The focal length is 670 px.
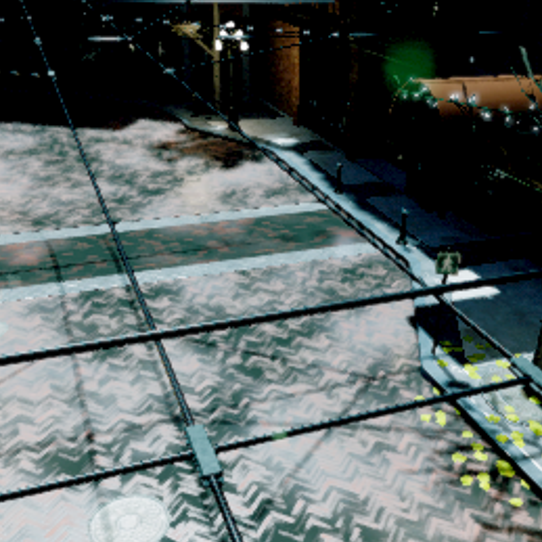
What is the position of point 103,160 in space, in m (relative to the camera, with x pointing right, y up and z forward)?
(-5.48, 3.51, 23.20)

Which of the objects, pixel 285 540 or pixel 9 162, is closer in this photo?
pixel 285 540

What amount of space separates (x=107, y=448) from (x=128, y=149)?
16316mm

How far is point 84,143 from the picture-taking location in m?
25.1

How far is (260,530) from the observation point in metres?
8.26

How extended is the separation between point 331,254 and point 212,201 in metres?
4.76

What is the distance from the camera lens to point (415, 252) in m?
16.1

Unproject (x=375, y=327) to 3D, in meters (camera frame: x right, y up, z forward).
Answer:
(2.08, -1.17, 13.06)

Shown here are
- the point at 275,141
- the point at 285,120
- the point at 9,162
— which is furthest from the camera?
the point at 285,120

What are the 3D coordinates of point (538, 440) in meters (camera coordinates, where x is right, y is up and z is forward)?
(4.05, -2.58, 9.65)

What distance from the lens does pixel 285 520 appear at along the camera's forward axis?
8.42 metres

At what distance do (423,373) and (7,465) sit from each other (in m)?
6.81

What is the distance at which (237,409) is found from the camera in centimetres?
1063

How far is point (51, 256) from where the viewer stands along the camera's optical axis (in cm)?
1603

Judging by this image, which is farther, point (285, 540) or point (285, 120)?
point (285, 120)

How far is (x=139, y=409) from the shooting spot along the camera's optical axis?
10.6m

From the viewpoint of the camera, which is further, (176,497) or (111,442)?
(111,442)

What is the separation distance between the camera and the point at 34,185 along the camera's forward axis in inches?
816

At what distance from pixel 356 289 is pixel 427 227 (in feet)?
13.3

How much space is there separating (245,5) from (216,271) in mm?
18029

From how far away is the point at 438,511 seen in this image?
8.53 meters

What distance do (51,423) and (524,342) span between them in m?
8.45

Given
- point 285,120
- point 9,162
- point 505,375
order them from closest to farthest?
point 505,375, point 9,162, point 285,120
